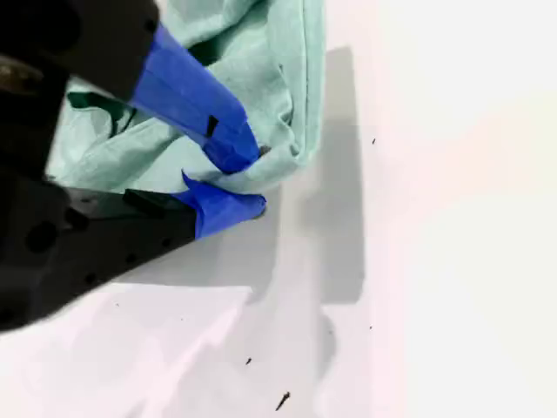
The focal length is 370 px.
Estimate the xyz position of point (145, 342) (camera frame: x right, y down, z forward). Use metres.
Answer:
(-0.074, 0.075, 0.184)

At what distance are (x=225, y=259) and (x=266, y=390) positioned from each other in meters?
0.065

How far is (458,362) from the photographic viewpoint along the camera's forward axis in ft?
0.429

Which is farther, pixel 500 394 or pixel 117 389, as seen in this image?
pixel 117 389

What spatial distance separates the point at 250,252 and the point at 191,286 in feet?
0.118

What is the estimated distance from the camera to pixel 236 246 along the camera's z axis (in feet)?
0.605

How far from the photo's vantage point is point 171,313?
0.185 meters

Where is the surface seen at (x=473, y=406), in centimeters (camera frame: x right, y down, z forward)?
(5.7, 7.3, 12.5)

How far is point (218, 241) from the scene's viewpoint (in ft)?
0.617

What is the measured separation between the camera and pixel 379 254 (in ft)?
0.505

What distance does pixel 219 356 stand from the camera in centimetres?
16.7

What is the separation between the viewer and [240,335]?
16.7cm

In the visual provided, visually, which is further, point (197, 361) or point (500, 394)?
point (197, 361)

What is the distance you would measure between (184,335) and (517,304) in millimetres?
139

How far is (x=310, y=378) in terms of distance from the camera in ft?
0.488

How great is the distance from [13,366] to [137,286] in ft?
0.294

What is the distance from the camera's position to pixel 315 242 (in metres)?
0.169

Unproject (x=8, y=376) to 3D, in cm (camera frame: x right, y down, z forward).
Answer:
(-15.8, 10.5, 21.0)

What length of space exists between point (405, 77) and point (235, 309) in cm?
14.2

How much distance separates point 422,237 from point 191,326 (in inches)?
4.50

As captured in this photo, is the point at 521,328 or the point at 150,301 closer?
the point at 521,328
